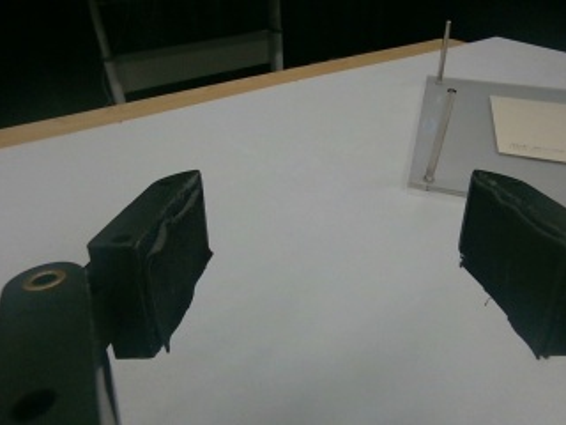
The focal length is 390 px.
Let me know the depth of point <326, 179>. Give it in inches. Answer: 11.3
Between point <220, 305> and point <122, 55>, how much farther out is the latter in inches? Answer: 56.4
Check: point <298, 309> nearer than 3 inches to camera? Answer: no
Need the closer of point <160, 310> and point <411, 346> to the camera. Answer: point <160, 310>
How far apart, point to point, are point <411, 346> and point <298, 309> in inches? Answer: 2.2
I'd like to know the distance between point <122, 55> and point <326, 179>. Give it in inches. Answer: 64.2
Depth to point <161, 54>, please. Give it in inches. Answer: 66.3
